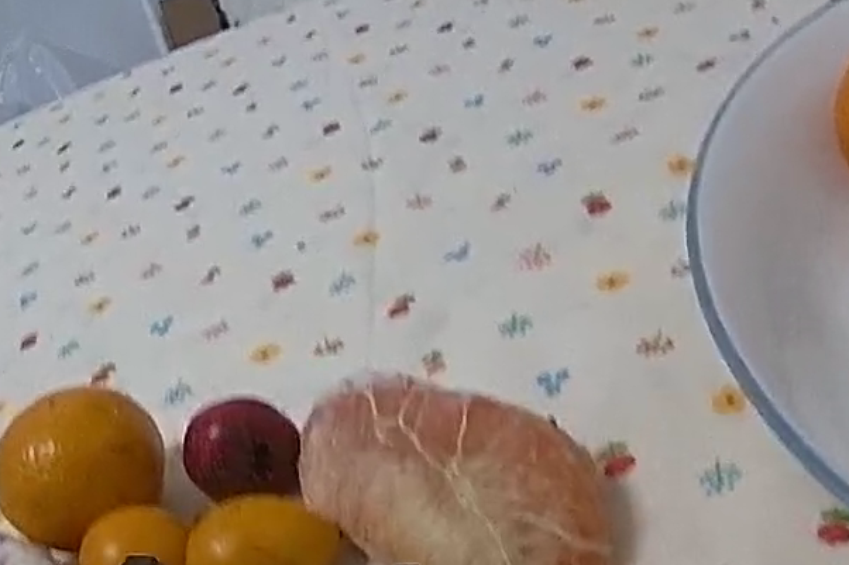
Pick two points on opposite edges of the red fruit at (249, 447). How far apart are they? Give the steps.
Real size ≈ 2.5 cm
Opposite edges: (181, 453), (300, 444)
Apparent size = √((300 - 181)² + (453 - 444)²) = 119 px
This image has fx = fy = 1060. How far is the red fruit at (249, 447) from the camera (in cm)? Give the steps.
Distance from the camera = focal length × real size / apparent size = 1060 × 2.5 / 119 = 22.3 cm
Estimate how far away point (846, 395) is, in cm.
15.5
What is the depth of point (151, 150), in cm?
41.2
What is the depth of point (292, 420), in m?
0.222
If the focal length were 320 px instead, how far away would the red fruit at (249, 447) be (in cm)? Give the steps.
Distance from the camera = focal length × real size / apparent size = 320 × 2.5 / 119 = 6.7 cm
